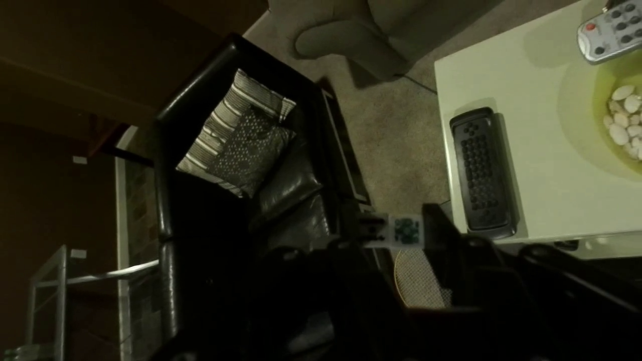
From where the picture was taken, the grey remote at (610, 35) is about 0.34 metres away.
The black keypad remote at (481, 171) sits 0.41 metres from the camera.
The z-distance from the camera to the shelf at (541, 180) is 0.39 metres.
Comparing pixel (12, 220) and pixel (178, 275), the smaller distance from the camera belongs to pixel (178, 275).
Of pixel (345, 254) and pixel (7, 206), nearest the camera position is pixel (345, 254).
